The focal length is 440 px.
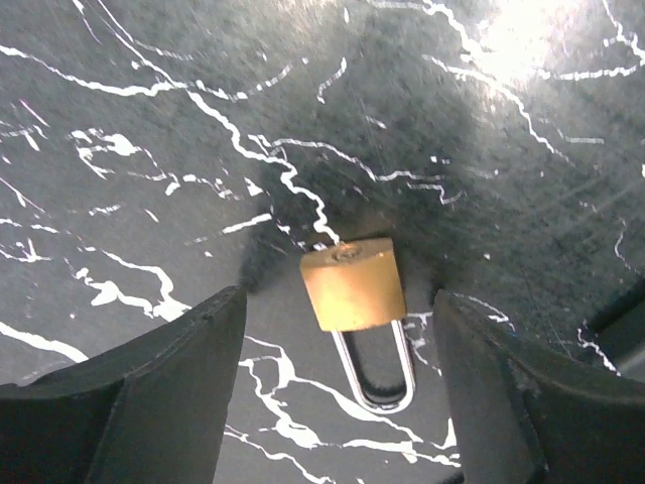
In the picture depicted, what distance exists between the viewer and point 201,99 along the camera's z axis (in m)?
0.128

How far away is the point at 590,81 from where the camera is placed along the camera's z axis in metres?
0.114

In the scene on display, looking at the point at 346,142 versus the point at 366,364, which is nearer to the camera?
the point at 346,142

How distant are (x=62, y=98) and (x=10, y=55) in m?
0.017

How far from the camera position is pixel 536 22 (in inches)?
4.32

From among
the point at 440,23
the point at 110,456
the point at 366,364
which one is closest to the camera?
the point at 110,456

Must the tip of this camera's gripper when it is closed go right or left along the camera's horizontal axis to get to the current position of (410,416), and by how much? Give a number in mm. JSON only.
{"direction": "right", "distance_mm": 31}

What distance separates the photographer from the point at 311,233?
14.2cm

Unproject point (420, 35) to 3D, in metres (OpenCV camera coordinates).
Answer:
(0.026, -0.055, 0.114)

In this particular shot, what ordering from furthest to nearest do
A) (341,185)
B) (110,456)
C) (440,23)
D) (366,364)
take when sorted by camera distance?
(366,364) → (341,185) → (440,23) → (110,456)

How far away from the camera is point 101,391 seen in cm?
6.5

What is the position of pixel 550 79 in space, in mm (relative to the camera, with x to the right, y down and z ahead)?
(62, -44, 115)

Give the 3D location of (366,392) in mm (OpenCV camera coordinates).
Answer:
(18, 59, 171)

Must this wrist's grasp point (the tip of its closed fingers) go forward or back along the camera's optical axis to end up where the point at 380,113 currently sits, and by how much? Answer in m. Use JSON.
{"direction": "back", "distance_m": 0.025}

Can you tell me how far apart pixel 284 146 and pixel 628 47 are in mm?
97

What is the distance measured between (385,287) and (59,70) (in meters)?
0.114

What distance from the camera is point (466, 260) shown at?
14.1cm

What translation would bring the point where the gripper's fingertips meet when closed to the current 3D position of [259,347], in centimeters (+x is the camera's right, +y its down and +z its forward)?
(-2.9, 2.1, 1.6)

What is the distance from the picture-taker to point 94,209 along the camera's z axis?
0.147 meters

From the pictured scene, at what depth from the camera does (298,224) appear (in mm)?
142

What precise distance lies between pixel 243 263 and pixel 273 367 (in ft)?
0.151

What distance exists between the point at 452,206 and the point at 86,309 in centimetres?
13.7

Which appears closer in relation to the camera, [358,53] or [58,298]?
[358,53]

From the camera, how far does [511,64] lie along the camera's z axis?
11.5cm

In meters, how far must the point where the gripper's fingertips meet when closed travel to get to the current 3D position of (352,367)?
0.033
